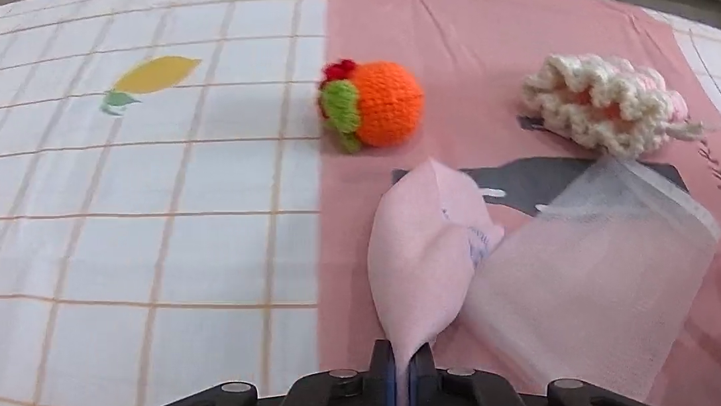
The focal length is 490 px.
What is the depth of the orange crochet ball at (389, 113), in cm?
23.9
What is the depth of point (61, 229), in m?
0.195
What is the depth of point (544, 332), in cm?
19.5
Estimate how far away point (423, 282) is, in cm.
16.1
